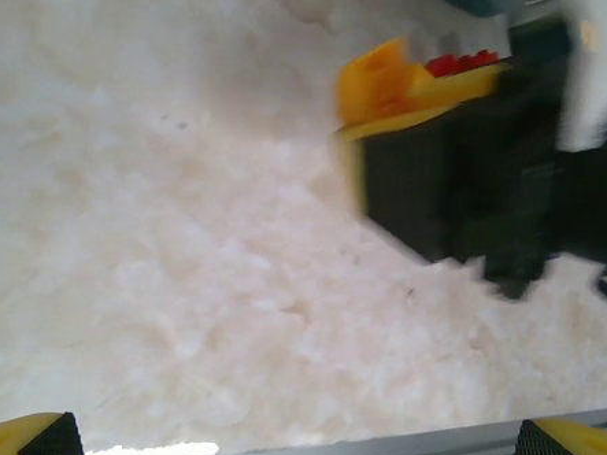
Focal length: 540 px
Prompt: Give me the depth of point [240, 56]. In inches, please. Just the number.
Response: 12.1

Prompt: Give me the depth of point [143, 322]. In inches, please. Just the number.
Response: 10.5

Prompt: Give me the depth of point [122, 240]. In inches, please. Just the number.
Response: 10.3

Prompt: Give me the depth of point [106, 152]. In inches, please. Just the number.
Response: 10.1

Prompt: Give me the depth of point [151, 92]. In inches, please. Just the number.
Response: 10.7

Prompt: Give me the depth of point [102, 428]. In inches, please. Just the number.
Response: 9.9

